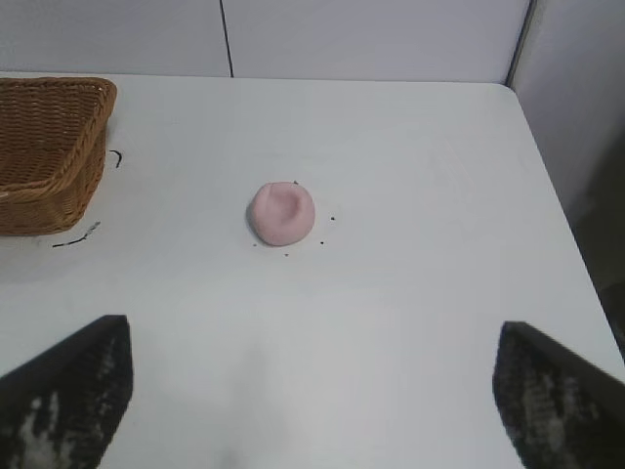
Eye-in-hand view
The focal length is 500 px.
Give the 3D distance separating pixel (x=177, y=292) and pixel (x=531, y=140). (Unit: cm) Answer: Best guess: 45.5 cm.
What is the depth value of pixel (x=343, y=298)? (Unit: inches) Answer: Its depth is about 17.1 in.
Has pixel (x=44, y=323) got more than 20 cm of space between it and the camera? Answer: Yes.
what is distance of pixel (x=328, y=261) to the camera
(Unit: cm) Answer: The depth is 46.5 cm.
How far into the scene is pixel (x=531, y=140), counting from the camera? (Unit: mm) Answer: The camera is 618 mm from pixel (x=531, y=140).
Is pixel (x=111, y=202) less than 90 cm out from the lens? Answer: Yes.
